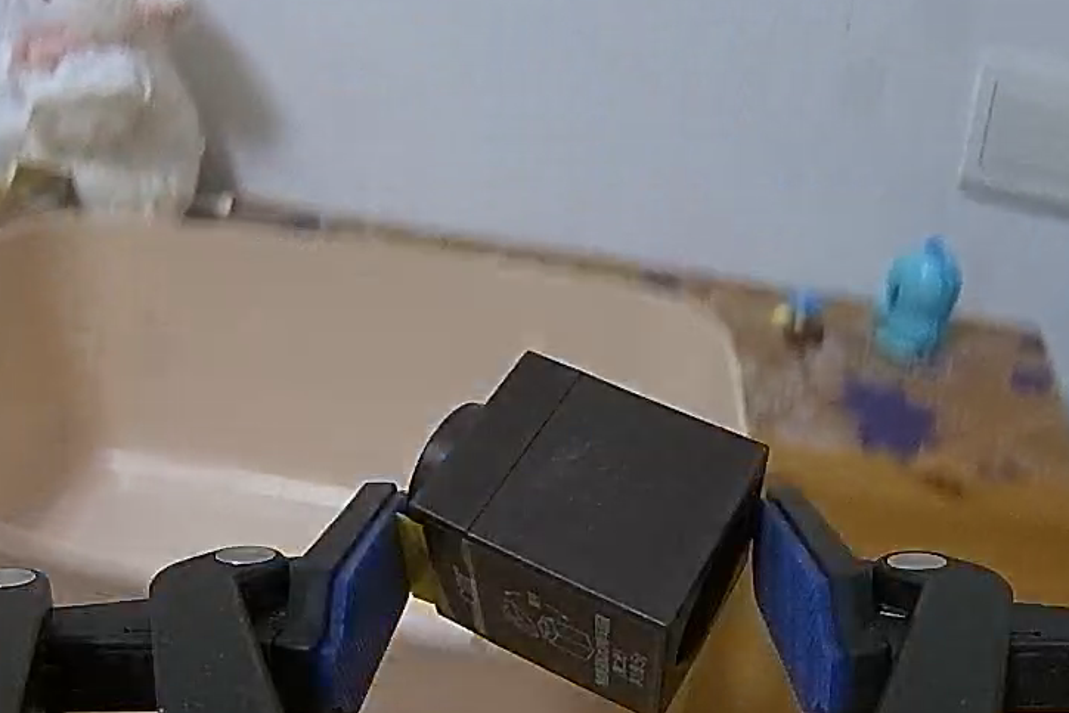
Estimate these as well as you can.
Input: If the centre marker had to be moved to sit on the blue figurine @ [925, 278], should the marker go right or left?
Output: right
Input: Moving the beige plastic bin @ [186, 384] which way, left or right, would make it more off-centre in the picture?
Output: left
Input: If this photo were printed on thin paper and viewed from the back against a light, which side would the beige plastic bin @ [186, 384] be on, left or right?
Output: right
